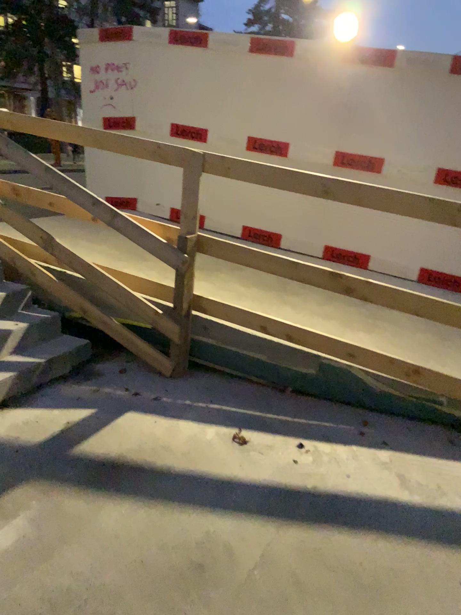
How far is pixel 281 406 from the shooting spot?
3.14 meters

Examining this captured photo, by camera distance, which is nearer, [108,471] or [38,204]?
[108,471]

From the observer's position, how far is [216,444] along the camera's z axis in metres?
2.76

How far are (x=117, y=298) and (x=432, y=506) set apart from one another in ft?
7.71

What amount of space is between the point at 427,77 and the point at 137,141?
298 cm

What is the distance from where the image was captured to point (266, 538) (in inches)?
81.6

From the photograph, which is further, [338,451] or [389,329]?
[389,329]

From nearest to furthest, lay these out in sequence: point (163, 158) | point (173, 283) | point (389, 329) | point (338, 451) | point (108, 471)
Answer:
point (108, 471) < point (338, 451) < point (163, 158) < point (173, 283) < point (389, 329)

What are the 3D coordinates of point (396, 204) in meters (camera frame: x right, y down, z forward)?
(0.91, -0.53, 2.77)

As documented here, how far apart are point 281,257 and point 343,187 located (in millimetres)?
580

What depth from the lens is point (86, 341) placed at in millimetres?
3957

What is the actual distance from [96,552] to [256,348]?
5.56 feet

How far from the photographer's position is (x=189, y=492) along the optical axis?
2361mm

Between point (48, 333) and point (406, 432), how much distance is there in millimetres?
2552

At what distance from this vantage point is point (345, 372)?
3.17 meters

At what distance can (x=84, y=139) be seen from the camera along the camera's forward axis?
3.48 m

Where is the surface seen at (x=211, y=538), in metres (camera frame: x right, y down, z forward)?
(-0.07, 0.97, 2.08)

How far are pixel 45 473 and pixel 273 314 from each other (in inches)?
76.5

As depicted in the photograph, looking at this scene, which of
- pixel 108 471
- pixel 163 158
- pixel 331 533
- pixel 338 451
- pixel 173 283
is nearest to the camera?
pixel 331 533

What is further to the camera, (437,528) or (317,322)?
(317,322)

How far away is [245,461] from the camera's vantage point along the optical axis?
2621 millimetres

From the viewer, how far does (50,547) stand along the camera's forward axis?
2025 millimetres

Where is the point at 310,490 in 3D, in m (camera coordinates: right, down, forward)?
(0.38, 0.89, 2.38)
